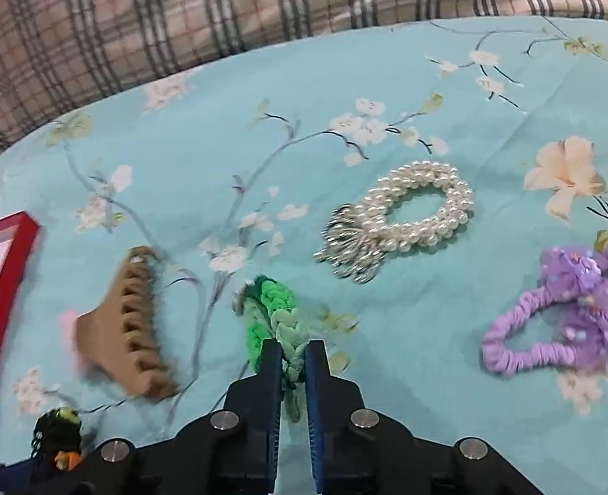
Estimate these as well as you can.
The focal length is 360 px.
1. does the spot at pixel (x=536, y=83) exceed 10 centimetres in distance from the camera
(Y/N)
Y
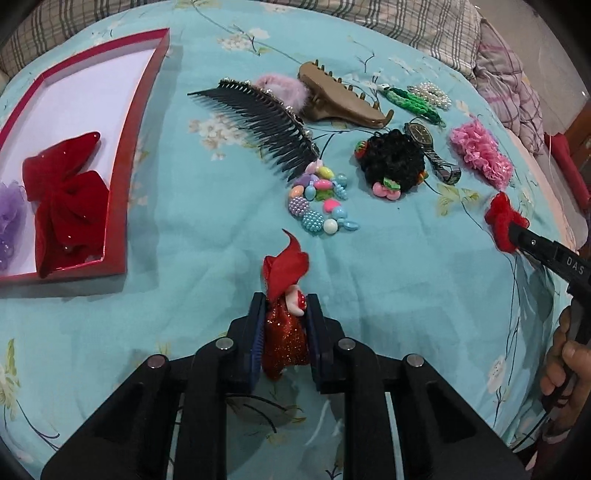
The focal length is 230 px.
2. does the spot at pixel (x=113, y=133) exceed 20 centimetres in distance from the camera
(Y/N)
N
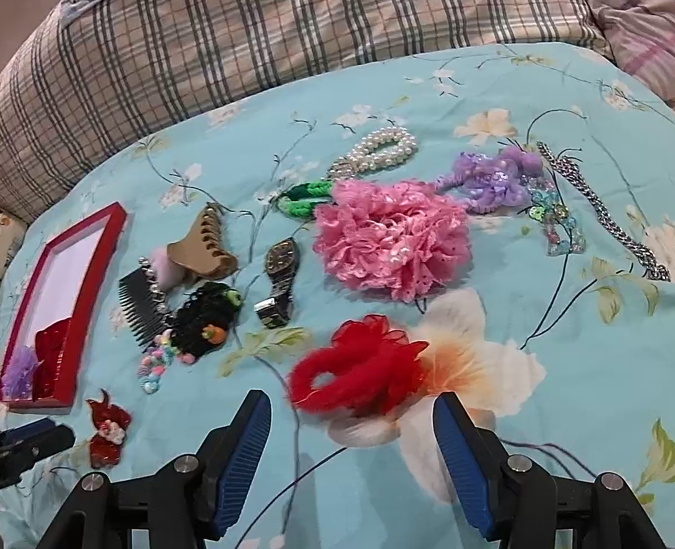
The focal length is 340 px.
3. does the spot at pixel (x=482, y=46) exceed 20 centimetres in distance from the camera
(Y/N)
Y
